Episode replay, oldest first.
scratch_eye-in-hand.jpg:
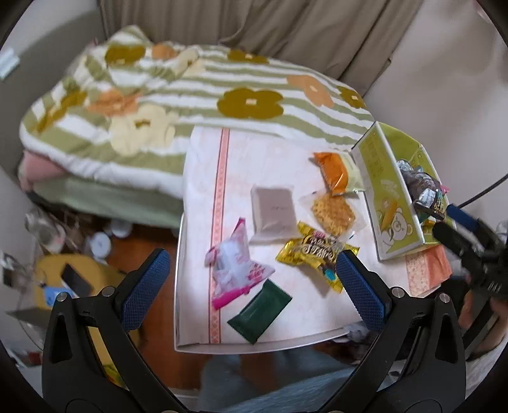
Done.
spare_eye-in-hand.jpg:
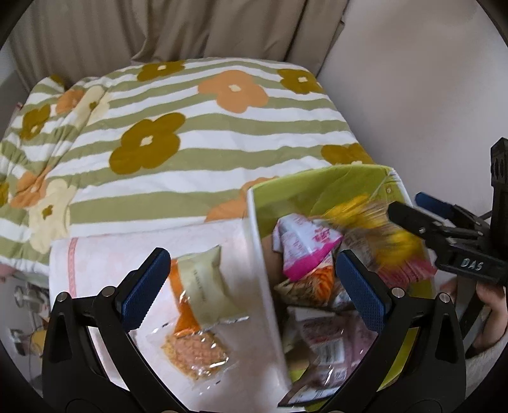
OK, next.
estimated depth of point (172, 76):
741mm.
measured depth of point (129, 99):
665mm.
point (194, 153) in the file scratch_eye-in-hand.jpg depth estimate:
362mm.
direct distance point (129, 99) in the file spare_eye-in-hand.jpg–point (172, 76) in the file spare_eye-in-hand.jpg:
228mm.
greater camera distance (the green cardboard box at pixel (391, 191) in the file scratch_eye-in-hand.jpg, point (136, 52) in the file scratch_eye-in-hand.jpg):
Point (136, 52) in the file scratch_eye-in-hand.jpg.
